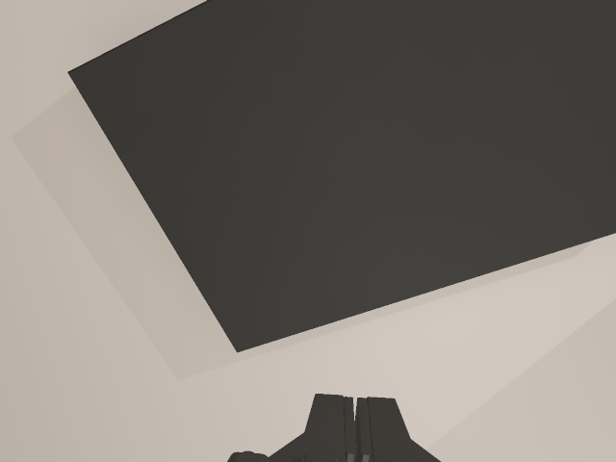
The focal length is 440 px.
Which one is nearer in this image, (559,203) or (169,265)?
(559,203)

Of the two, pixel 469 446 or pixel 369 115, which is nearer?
pixel 369 115

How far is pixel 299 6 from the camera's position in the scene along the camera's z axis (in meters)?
0.174

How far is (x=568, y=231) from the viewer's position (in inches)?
8.15

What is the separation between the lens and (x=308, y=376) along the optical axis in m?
0.289

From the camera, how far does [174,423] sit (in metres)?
0.313

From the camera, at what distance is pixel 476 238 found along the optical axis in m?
0.211

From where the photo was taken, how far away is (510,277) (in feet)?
0.822

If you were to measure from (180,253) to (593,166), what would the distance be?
0.198 m

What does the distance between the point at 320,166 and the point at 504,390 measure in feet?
0.657

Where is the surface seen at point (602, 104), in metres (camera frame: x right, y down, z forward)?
(0.123, -0.053, 0.183)

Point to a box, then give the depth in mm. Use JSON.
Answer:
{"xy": [362, 145], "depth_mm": 195}

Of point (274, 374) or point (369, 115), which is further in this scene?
point (274, 374)

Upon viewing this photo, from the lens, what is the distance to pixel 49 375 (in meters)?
0.301

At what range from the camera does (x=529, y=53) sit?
0.176 meters

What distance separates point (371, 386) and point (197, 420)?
126mm

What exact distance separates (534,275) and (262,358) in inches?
6.82

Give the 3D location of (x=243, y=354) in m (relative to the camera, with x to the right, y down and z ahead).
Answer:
(-0.042, 0.081, 0.284)
